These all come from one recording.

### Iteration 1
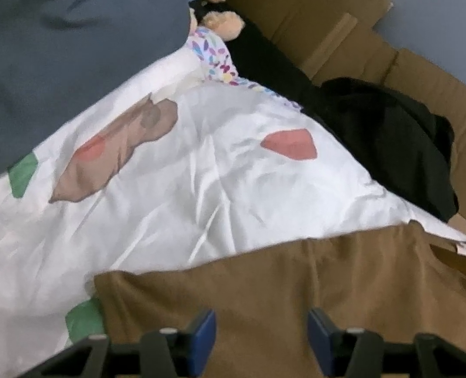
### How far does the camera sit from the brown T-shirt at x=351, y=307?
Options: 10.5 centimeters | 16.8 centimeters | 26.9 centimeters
26.9 centimeters


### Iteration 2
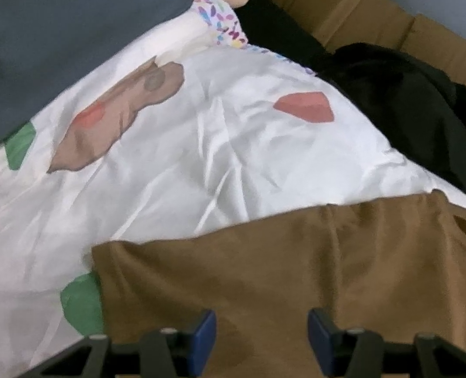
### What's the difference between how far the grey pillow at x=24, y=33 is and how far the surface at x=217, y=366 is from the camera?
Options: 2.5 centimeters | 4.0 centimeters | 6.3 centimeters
4.0 centimeters

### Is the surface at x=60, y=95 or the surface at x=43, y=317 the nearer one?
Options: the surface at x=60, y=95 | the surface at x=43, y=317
the surface at x=43, y=317

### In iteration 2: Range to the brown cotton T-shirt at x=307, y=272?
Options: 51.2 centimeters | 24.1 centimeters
24.1 centimeters


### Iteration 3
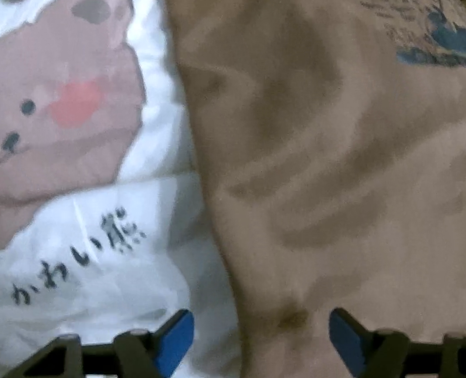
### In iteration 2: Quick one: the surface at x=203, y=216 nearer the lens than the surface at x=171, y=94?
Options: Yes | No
Yes


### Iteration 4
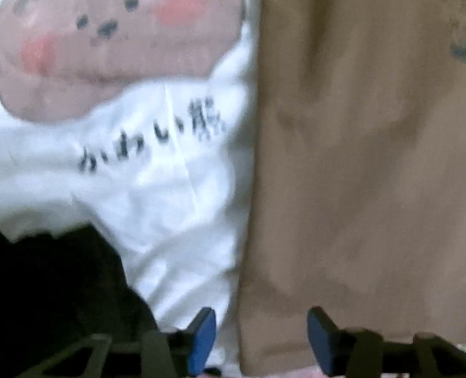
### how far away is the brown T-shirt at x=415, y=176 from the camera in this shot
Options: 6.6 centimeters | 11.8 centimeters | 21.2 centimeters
21.2 centimeters


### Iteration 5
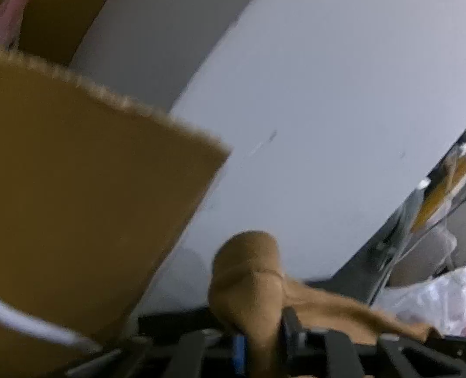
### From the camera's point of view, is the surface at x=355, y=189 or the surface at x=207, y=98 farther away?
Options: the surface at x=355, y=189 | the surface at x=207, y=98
the surface at x=355, y=189

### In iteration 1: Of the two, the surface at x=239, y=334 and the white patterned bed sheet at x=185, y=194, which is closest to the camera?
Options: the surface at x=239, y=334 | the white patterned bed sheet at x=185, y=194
the surface at x=239, y=334

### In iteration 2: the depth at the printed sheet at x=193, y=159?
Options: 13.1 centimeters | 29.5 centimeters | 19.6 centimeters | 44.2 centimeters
29.5 centimeters

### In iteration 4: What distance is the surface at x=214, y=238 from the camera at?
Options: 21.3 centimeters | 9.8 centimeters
21.3 centimeters

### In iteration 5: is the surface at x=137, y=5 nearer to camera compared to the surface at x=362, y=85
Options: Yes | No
No

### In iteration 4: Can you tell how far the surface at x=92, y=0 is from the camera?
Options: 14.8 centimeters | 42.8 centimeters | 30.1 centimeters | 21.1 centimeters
21.1 centimeters

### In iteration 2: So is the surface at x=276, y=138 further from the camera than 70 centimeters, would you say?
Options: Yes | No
No

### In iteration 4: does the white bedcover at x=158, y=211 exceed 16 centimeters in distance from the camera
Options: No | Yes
Yes

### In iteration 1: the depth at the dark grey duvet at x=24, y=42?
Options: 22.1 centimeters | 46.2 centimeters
22.1 centimeters

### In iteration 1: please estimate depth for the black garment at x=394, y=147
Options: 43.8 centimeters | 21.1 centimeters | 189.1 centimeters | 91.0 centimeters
43.8 centimeters

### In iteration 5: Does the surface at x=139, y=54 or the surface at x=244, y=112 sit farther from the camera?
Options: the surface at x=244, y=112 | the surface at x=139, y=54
the surface at x=139, y=54

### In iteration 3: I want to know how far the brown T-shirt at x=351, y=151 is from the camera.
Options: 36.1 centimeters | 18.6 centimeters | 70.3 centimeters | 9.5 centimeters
18.6 centimeters

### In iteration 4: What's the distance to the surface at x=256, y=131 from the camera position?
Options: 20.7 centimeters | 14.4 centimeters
20.7 centimeters

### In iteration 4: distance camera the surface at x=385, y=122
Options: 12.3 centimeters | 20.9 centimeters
20.9 centimeters

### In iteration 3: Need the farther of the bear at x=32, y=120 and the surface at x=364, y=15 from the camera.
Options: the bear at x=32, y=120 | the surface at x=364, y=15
the surface at x=364, y=15

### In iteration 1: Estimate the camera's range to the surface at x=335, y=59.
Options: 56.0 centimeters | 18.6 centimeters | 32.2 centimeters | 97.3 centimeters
56.0 centimeters

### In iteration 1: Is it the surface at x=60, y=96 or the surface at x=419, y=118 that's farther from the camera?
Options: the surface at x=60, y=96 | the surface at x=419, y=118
the surface at x=419, y=118

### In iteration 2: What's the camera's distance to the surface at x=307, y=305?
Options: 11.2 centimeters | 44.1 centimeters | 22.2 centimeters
22.2 centimeters

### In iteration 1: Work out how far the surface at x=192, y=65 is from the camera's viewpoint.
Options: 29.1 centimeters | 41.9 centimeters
41.9 centimeters

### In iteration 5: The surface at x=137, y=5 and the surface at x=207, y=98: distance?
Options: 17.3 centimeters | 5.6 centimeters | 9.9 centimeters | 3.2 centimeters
17.3 centimeters

